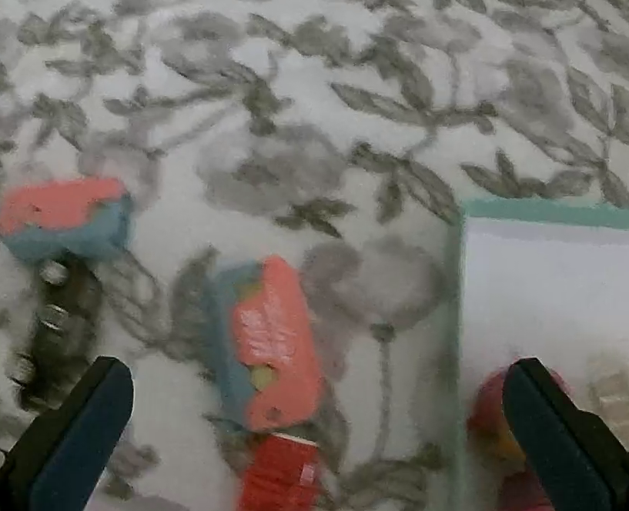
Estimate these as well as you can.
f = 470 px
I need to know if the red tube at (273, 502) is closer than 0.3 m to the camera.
yep
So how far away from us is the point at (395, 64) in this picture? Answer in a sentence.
The distance from the camera to the point at (395, 64) is 0.26 m.
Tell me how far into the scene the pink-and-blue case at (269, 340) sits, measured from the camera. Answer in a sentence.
From the viewpoint of this photo, the pink-and-blue case at (269, 340) is 0.18 m away.
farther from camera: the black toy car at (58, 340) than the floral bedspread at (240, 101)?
nope
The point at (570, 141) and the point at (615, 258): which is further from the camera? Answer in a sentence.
Given the point at (570, 141) and the point at (615, 258), the farther one from the lens is the point at (570, 141).
